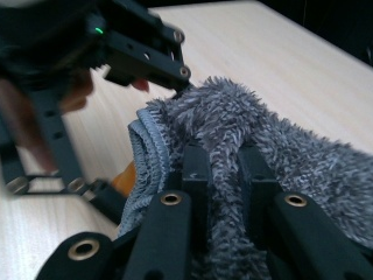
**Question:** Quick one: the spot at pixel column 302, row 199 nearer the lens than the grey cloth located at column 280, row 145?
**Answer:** Yes

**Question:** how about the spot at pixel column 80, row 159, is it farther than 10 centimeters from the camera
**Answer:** Yes

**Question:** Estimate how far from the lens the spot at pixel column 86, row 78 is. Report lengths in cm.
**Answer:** 16.7

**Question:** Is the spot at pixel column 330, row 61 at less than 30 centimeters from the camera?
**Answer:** No

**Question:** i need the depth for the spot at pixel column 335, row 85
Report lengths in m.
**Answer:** 0.398

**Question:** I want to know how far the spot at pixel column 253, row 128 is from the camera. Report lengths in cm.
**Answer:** 9.1

